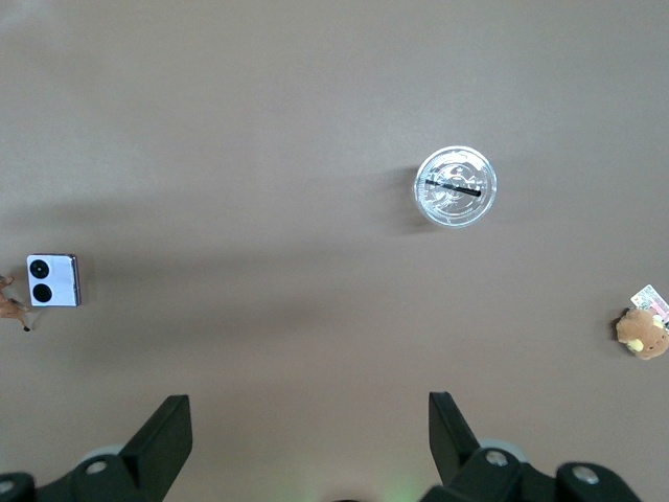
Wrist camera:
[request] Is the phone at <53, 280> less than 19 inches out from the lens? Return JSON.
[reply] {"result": false}
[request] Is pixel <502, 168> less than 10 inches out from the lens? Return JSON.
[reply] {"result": false}
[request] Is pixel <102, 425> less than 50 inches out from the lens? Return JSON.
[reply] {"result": true}
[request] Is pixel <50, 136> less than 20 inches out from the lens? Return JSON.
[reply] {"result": false}
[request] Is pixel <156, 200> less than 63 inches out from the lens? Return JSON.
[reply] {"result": true}
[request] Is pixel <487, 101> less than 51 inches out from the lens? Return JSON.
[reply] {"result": true}
